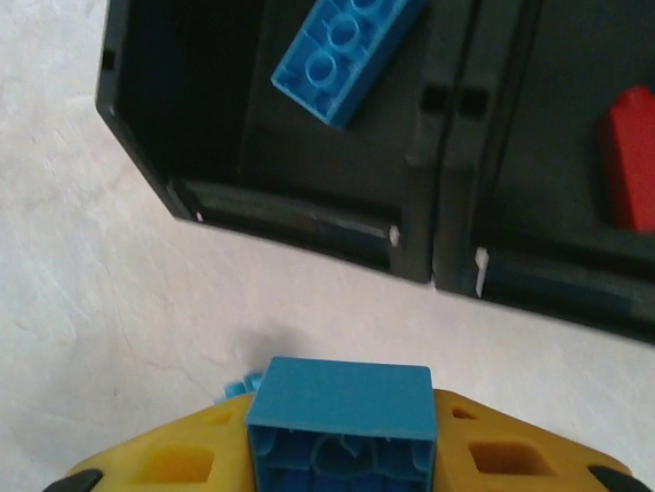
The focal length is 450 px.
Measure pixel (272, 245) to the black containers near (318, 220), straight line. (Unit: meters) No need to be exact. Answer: roughly 0.06 m
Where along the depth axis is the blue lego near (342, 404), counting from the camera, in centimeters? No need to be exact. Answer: Maybe 8 cm.
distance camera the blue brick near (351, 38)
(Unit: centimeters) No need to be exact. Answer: The camera is 18 cm from the blue brick near (351, 38).
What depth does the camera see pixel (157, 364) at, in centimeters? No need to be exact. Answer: 26 cm.
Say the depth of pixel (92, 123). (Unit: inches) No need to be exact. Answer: It's 10 in away.
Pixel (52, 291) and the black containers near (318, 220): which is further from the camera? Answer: Farther: pixel (52, 291)
